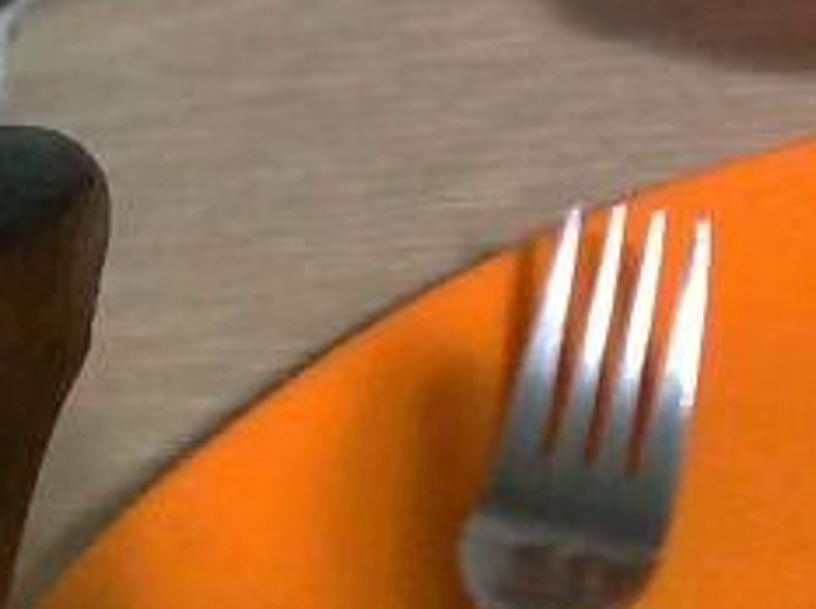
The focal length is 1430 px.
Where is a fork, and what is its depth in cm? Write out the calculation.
Pixel: (527, 519)
Edges: (463, 557), (625, 602)
Span in the image = sqrt((625 - 463)**2 + (602 - 557)**2) = 168 px
Physical span ~ 2.1 cm
Distance from the camera = focal length * physical span / span in the image = 1430 * 2.1 / 168 = 17.9 cm
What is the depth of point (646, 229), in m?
0.225
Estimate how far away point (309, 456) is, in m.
0.197
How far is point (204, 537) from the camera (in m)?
0.187
